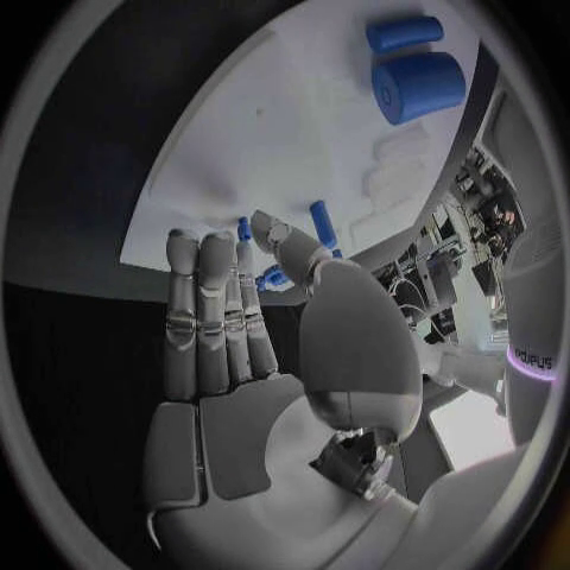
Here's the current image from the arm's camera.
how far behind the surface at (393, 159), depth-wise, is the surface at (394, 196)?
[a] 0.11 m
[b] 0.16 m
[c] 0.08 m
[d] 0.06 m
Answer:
d
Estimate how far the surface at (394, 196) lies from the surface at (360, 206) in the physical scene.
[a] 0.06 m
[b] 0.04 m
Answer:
a
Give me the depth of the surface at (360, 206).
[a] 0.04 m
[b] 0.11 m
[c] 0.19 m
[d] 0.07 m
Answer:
c
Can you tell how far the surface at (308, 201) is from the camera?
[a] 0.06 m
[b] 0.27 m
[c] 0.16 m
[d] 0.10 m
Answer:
c
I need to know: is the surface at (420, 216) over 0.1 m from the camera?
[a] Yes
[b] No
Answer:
a
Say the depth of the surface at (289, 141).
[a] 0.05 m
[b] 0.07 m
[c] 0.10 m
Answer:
c
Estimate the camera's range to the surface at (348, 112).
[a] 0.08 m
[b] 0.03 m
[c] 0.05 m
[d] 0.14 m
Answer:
a
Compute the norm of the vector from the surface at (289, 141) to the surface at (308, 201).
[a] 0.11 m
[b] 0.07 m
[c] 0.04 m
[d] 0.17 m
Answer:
b
